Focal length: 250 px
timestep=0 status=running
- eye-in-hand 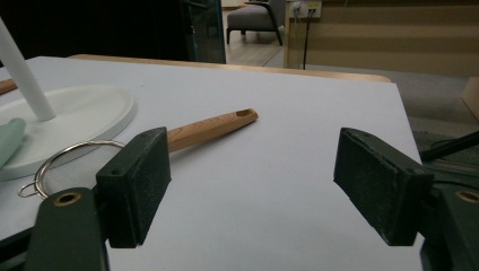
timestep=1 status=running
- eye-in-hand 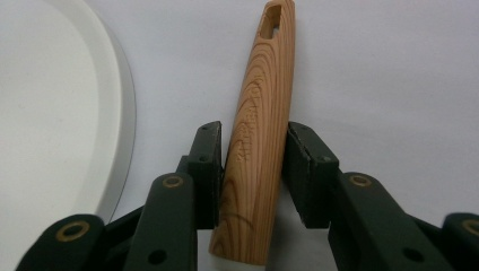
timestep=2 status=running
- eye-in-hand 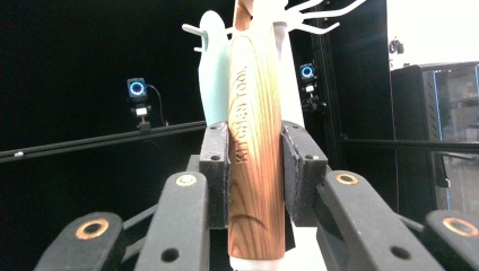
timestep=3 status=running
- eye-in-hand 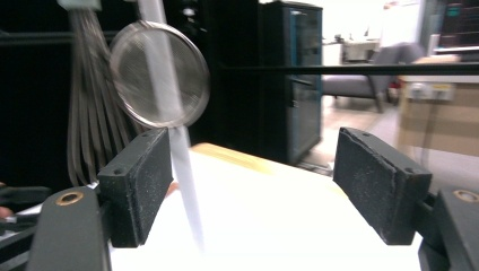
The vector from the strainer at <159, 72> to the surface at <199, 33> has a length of 1329 mm.
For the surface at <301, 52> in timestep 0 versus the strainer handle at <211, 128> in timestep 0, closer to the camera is the strainer handle at <211, 128> in timestep 0.
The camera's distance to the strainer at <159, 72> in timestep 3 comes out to 164 mm.
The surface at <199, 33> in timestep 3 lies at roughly 1371 mm from the camera.
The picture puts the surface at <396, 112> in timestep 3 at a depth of 2805 mm.
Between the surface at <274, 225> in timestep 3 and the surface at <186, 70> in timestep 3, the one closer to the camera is the surface at <186, 70> in timestep 3.
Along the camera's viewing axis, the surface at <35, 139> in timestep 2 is 950 mm out.
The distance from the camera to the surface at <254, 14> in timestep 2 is 129 mm.
